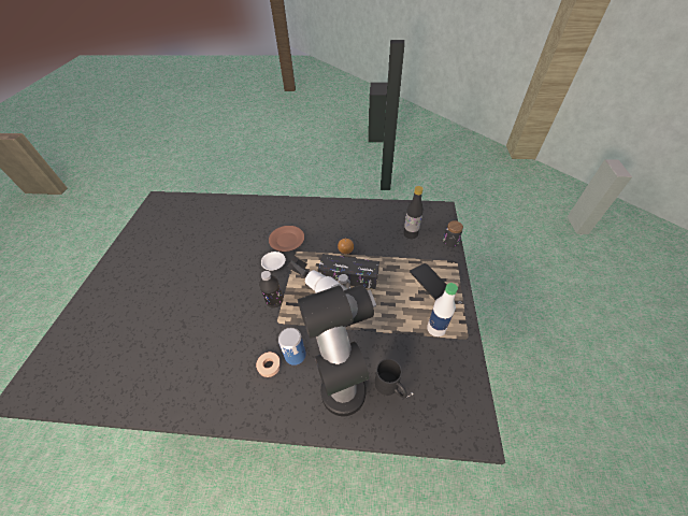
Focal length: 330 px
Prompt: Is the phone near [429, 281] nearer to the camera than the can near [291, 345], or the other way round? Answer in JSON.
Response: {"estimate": "can"}

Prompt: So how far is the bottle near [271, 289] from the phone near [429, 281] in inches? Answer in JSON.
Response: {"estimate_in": 22.0}

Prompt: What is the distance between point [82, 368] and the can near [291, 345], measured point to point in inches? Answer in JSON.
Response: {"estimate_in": 26.9}

